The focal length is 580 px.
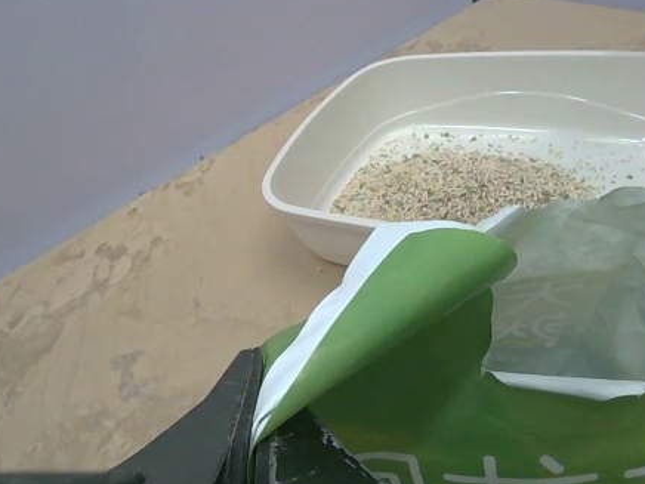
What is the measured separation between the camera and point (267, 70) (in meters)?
0.78

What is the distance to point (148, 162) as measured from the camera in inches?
29.03

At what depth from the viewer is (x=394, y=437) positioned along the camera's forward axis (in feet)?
0.50

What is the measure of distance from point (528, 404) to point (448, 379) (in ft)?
0.08

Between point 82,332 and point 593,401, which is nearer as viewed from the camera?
point 593,401

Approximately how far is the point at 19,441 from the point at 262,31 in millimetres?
558

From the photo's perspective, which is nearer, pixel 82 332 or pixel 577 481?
pixel 577 481

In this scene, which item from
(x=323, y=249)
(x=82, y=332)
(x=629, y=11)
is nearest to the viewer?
(x=323, y=249)

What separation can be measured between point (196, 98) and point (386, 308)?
2.247 ft

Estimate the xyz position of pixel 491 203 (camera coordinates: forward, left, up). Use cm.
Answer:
(51.8, -14.9, 3.4)

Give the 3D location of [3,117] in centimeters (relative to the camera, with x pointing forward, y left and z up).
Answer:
(62.1, 35.1, 13.7)

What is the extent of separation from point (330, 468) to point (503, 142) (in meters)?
0.58

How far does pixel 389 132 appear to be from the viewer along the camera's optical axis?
666mm

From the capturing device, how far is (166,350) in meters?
0.50

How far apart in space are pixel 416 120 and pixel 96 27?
0.37 m

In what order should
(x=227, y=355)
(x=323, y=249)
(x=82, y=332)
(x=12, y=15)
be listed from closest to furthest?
1. (x=227, y=355)
2. (x=323, y=249)
3. (x=82, y=332)
4. (x=12, y=15)

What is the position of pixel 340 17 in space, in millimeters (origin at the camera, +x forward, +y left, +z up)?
(814, -25, 311)

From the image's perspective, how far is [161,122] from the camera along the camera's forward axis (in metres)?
0.73

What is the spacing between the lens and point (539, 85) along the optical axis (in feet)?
1.93

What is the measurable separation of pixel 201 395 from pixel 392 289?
1.250 ft

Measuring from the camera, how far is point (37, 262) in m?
0.66

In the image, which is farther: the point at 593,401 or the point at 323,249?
the point at 323,249

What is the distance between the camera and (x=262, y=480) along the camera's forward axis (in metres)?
0.07
